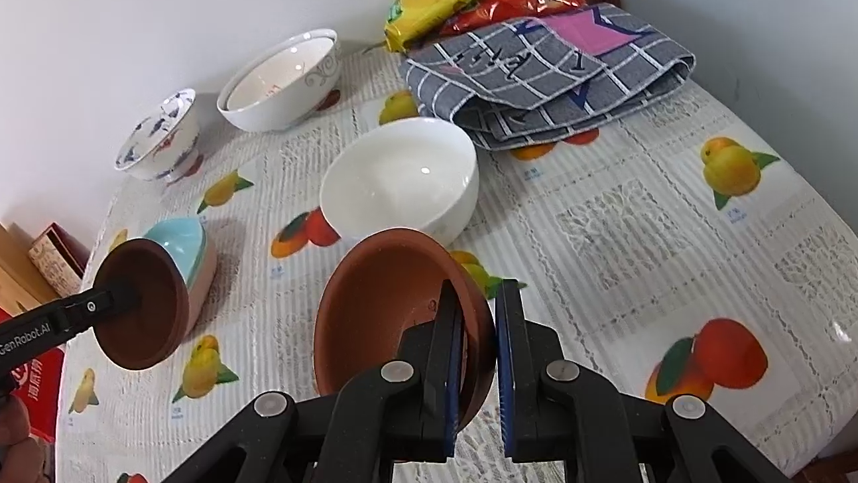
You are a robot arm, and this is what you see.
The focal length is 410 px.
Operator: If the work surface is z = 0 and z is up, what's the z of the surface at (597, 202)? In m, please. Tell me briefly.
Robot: The surface at (597, 202) is 0.000 m above the work surface.
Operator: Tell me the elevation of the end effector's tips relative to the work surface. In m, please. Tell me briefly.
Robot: The fingertips are 0.131 m off the work surface.
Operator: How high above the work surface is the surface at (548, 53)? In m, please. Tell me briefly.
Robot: Relative to the work surface, the height of the surface at (548, 53) is 0.031 m.
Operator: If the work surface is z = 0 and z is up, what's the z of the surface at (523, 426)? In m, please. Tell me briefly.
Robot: The surface at (523, 426) is 0.169 m above the work surface.
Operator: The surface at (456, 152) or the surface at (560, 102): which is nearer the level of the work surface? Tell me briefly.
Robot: Of the surface at (456, 152) and the surface at (560, 102), the surface at (560, 102) is lower.
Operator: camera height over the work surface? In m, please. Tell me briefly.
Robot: The lens's height over the work surface is 0.248 m.
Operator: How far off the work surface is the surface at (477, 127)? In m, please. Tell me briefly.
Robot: Relative to the work surface, the height of the surface at (477, 127) is 0.026 m.
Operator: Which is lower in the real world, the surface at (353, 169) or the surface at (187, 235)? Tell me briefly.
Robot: The one that's lower is the surface at (187, 235).
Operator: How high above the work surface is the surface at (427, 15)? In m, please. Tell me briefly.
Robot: Relative to the work surface, the height of the surface at (427, 15) is 0.055 m.
